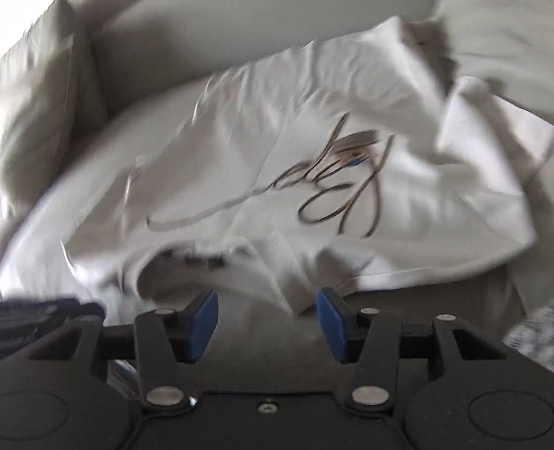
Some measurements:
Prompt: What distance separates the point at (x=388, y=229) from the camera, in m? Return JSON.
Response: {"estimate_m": 0.231}

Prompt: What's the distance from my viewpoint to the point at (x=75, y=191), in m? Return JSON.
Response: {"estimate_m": 0.562}

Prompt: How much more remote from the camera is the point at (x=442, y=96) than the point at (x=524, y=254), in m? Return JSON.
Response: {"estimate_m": 0.157}

